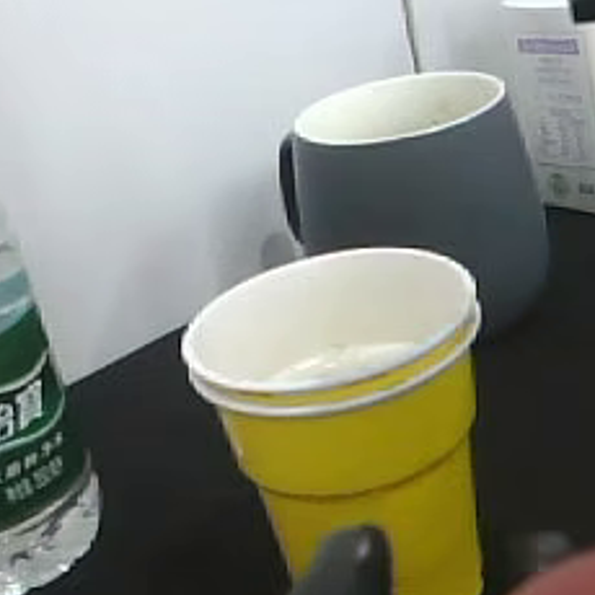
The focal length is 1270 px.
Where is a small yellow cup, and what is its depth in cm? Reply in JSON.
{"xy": [350, 441], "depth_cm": 28.7}
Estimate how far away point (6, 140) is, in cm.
46.2
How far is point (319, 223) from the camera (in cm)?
46.3
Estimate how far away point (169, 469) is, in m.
0.418
